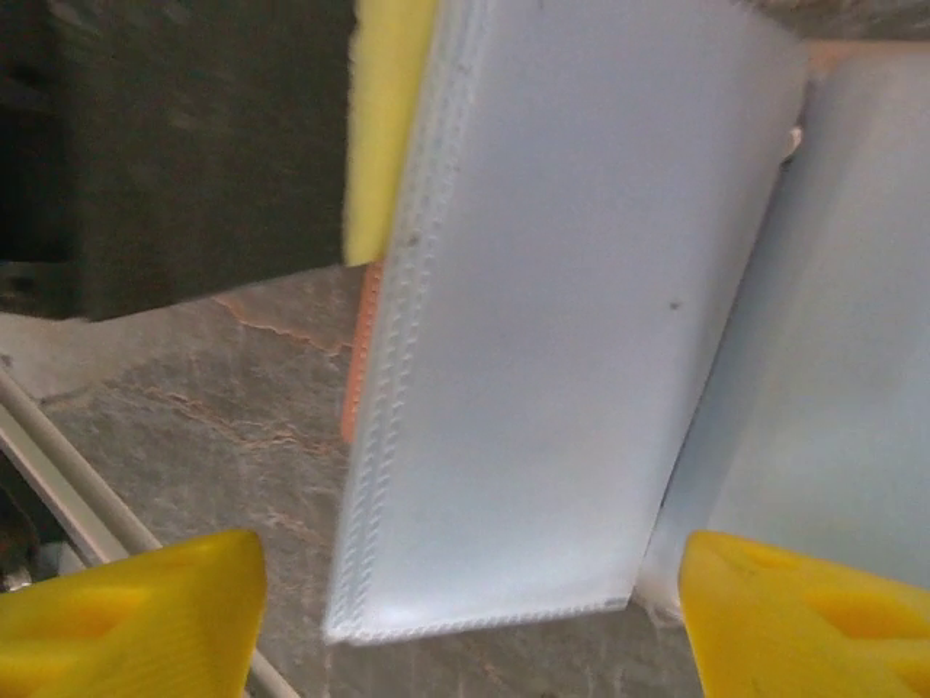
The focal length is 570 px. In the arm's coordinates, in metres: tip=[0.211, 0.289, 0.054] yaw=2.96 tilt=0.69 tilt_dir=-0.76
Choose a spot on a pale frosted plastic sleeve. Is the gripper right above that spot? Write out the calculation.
Pale frosted plastic sleeve: pixel (552, 291)
Spot straight below the gripper: (473, 558)
Error right in the picture: about 0.017 m
Error up in the picture: about 0.044 m
Picture right, in the arm's axes = (cos(yaw), sin(yaw)) = (cos(2.96), sin(2.96)) = (-0.984, 0.181)
Picture up, in the arm's axes = (-sin(yaw), cos(yaw)) = (-0.181, -0.984)
Move = error right * picture right + error up * picture up = 0.017 * (-0.984, 0.181) + 0.044 * (-0.181, -0.984) = (-0.025, -0.040) m
Target = tip + move = (0.211, 0.289) + (-0.025, -0.040) = (0.186, 0.249) m
Distance to move = sqrt((-0.025)^2 + (-0.040)^2) = 0.047 m
Lined up (within 0.02 m)? 0.047 >= 0.02, so no
